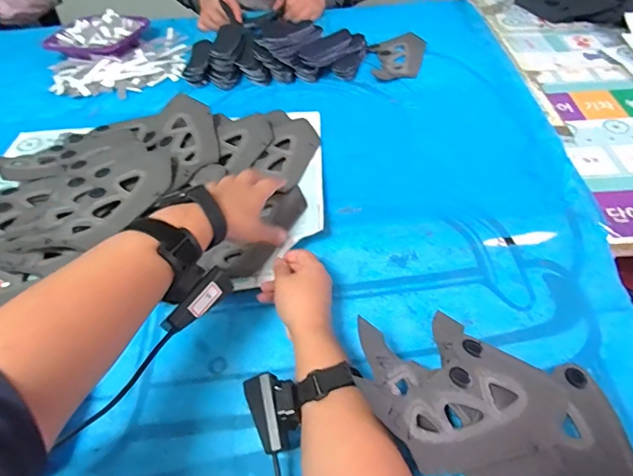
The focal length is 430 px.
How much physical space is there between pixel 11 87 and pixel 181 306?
2.730 ft

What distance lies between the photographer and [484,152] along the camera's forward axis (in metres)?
0.684

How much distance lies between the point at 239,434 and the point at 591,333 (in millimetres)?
393

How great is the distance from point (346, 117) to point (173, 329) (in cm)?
52.2

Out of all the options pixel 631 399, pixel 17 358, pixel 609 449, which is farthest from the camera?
pixel 631 399

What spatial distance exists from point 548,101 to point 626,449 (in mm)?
605

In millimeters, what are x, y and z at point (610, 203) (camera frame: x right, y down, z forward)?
(418, -49, 594)

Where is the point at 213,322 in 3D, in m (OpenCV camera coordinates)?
(-0.120, 0.099, 0.499)

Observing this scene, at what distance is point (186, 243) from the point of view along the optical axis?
0.371m

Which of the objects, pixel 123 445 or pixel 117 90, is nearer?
pixel 123 445

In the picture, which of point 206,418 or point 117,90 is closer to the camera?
point 206,418

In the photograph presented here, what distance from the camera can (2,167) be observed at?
69.3cm

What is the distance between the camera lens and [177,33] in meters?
1.073

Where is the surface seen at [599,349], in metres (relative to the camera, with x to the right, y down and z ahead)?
(0.306, 0.121, 0.445)

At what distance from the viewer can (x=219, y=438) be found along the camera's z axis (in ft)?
1.369

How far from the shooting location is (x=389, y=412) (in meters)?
0.350

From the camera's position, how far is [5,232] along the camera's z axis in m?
0.593

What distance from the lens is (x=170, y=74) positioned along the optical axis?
0.922 metres

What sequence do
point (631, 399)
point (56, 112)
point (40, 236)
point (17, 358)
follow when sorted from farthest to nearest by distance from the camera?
point (56, 112) → point (40, 236) → point (631, 399) → point (17, 358)

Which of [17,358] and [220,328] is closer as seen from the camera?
[17,358]

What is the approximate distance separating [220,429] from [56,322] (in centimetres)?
20.8

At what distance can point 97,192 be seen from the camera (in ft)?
2.016

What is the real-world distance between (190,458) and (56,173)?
50.6cm
